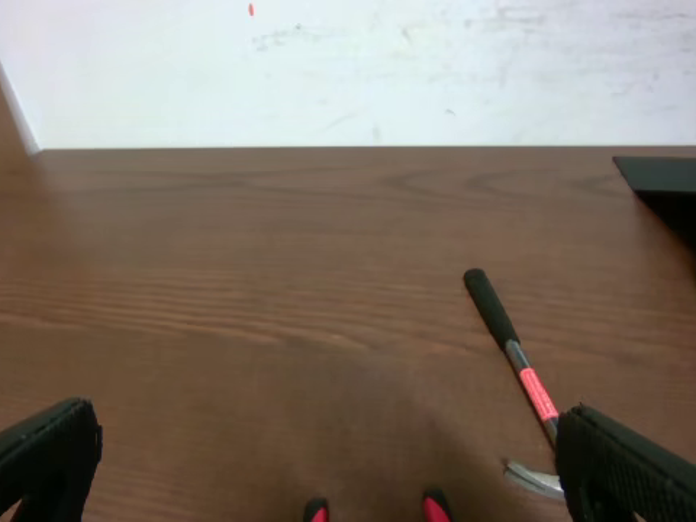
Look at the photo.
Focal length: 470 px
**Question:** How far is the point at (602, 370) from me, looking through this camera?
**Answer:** That's 30.3 centimetres.

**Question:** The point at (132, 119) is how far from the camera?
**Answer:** It's roughly 62.2 centimetres from the lens.

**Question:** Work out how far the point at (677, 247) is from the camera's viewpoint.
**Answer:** Depth: 40.2 centimetres.

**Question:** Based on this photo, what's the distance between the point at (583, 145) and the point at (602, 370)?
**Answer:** It's about 34.8 centimetres.

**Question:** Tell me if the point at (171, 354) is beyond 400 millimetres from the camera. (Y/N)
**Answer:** N

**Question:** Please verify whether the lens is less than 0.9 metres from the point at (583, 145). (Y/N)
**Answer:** Y

